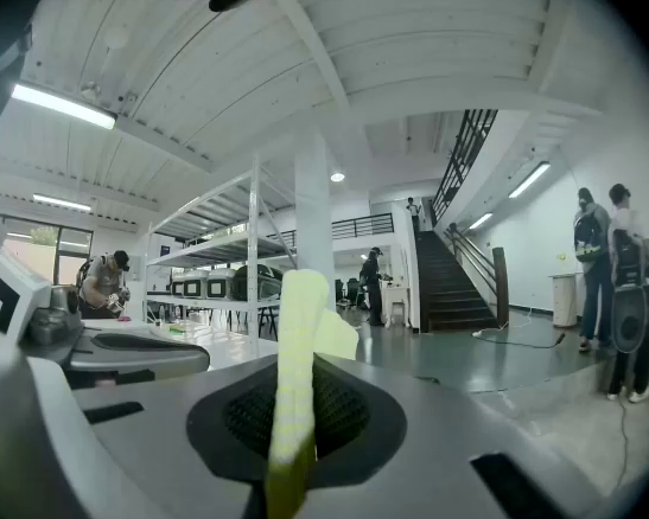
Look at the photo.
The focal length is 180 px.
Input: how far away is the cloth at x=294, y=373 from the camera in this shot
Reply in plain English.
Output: Estimated at 0.08 m.
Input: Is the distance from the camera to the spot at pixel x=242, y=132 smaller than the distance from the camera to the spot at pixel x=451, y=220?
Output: yes
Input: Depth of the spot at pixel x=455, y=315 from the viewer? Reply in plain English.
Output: 2.74 m from the camera.
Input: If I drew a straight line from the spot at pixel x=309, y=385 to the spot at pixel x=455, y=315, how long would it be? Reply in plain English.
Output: About 3.63 m apart.
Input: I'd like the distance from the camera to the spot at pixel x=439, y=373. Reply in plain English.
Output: The camera is 1.52 m from the spot at pixel x=439, y=373.
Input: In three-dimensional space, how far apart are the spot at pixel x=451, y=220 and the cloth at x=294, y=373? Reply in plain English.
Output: They're about 5.52 m apart.
